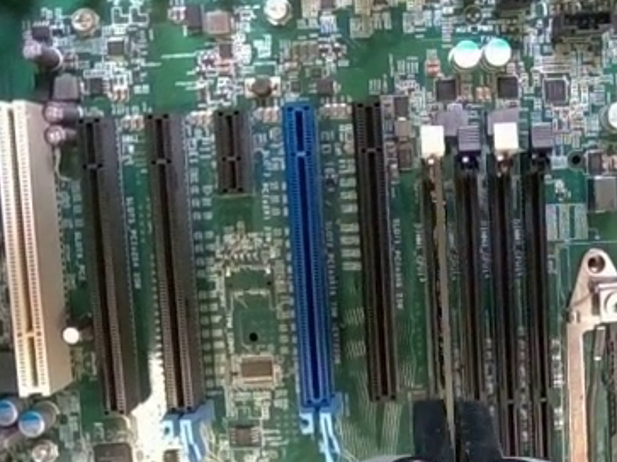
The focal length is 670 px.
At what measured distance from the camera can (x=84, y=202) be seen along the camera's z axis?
210 mm

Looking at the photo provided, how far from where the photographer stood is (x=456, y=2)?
200mm

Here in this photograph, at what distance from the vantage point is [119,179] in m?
0.216

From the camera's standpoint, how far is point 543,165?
0.611 ft

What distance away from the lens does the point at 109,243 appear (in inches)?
8.18

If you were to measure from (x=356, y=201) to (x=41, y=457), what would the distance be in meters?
0.128

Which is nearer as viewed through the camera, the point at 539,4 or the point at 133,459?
the point at 539,4

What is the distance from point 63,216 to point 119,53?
0.175 feet

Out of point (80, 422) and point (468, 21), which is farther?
point (80, 422)

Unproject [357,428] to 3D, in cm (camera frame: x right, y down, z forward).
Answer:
(1.6, 6.3, 21.2)

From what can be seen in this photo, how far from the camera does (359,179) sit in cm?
20.1

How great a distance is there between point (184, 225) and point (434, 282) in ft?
0.259

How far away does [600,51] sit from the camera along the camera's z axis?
0.641ft

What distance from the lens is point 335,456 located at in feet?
0.691

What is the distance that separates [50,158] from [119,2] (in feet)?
0.171

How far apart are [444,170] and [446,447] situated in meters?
0.097

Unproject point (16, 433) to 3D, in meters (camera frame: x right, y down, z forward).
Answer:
(-0.088, 0.062, 0.216)

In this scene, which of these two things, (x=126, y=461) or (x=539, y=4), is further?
(x=126, y=461)

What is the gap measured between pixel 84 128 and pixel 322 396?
106 millimetres

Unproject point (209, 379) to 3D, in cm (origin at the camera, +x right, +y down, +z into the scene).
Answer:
(-3.0, 4.7, 21.7)

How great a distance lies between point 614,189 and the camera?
7.54 inches
